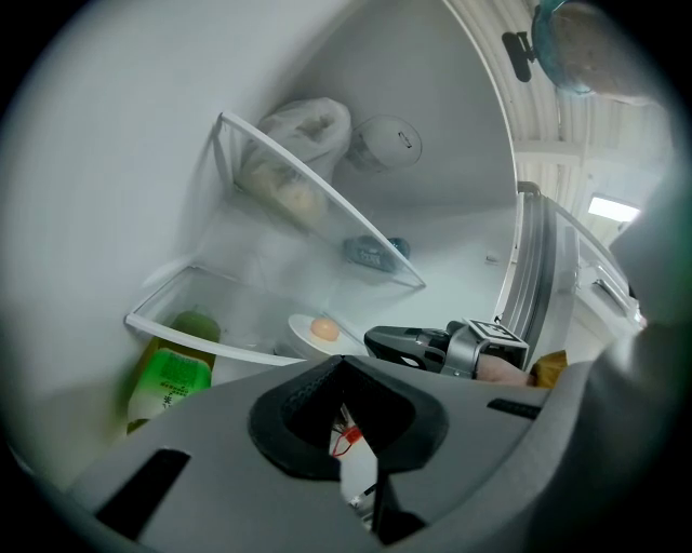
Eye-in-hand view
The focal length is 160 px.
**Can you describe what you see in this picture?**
I see the inside of an open fridge with a few items on its shelves, including a plastic bag and an egg on a white dish, with grey and black gripper parts in the foreground.

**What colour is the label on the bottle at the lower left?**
The label is green and white.

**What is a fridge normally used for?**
Keeping food and drinks cold.

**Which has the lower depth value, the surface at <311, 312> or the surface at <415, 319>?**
surface at <415, 319>

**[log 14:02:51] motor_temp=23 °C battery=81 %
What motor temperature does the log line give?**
The log line gives a motor temperature of 23 °C.

